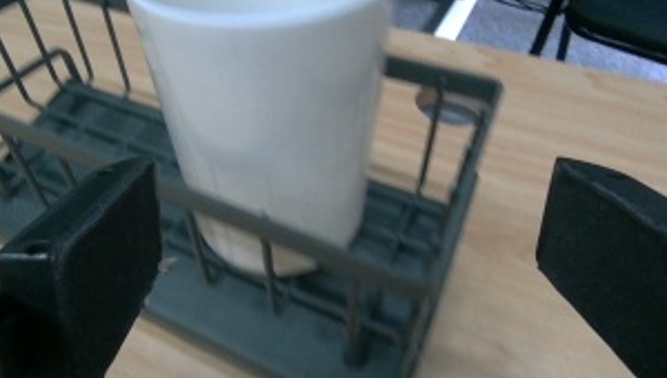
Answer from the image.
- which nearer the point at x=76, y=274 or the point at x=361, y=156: the point at x=76, y=274
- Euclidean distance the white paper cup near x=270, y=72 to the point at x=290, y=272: 0.086 m
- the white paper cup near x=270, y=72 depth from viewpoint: 0.110 m
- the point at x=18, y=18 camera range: 0.399 m
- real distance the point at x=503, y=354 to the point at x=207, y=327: 0.123 m
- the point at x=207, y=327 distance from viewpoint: 0.197 m
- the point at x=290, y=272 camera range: 0.174 m
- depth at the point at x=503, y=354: 0.210 m
